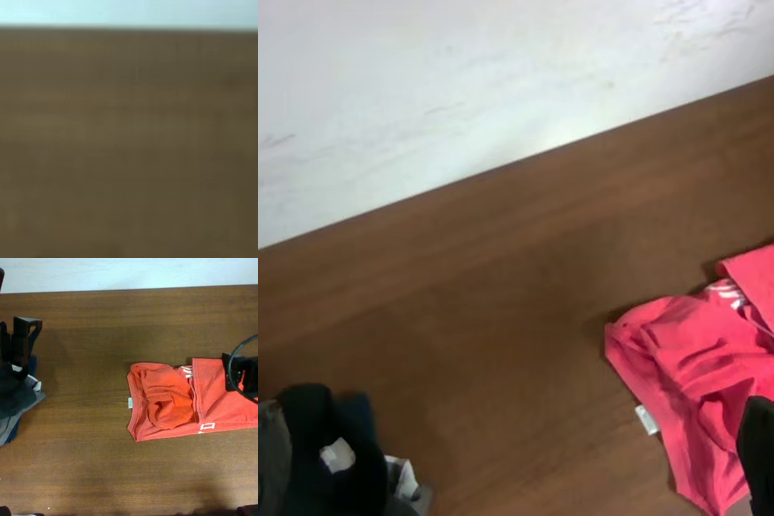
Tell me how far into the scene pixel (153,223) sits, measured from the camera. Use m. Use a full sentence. The distance between the camera and pixel (153,223) comes out to 0.500 metres.
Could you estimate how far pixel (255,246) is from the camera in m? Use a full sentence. Relative to the camera, pixel (255,246) sits at a depth of 0.494 metres.
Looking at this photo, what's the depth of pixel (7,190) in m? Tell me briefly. The photo places pixel (7,190) at a depth of 0.507 metres.
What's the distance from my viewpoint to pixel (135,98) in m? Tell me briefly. Along the camera's viewing axis, pixel (135,98) is 0.579 metres out.
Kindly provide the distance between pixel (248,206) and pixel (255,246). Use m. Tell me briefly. Between pixel (248,206) and pixel (255,246), the distance is 0.038 metres.
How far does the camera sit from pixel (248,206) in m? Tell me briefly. Pixel (248,206) sits 0.517 metres from the camera.
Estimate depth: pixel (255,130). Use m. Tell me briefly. Pixel (255,130) is at a depth of 0.565 metres.
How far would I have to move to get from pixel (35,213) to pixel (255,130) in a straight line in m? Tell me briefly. The estimated distance from pixel (255,130) to pixel (35,213) is 0.216 metres.
